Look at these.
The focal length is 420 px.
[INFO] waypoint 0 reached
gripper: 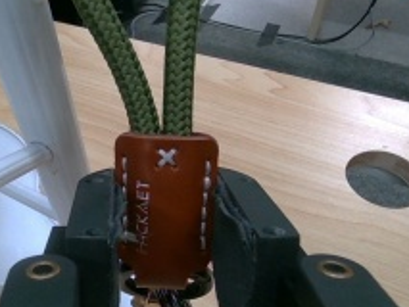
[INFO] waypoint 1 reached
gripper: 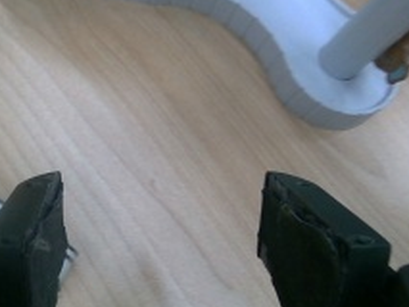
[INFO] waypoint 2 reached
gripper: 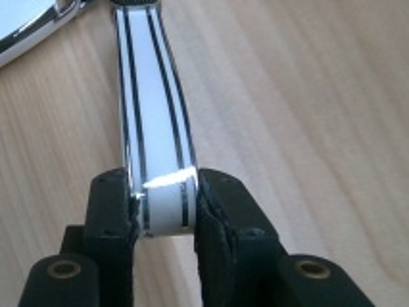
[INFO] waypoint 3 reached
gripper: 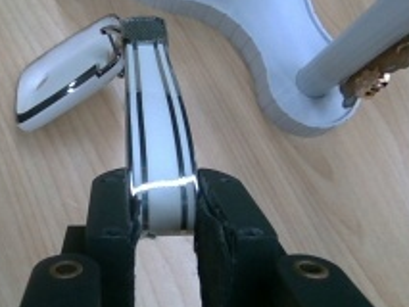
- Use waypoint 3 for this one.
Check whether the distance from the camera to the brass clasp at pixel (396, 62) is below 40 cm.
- Yes.
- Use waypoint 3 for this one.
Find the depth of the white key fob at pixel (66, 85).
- 20.0 cm.
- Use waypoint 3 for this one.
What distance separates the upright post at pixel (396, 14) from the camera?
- 19.1 cm.
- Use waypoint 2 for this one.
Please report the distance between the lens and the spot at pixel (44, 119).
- 14.6 cm.
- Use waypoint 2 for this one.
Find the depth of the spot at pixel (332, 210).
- 15.5 cm.
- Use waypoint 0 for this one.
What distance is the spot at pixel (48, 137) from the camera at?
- 13.2 cm.
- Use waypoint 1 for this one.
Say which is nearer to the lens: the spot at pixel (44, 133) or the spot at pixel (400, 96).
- The spot at pixel (44, 133).
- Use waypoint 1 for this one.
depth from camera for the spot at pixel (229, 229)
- 17.6 cm.
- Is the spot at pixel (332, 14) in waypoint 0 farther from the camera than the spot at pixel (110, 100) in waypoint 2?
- Yes.
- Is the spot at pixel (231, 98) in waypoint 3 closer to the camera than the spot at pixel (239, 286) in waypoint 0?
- No.
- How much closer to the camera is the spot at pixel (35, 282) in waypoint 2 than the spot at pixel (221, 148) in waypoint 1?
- 12.6 cm.
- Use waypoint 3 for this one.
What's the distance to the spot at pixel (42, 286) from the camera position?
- 6.2 cm.
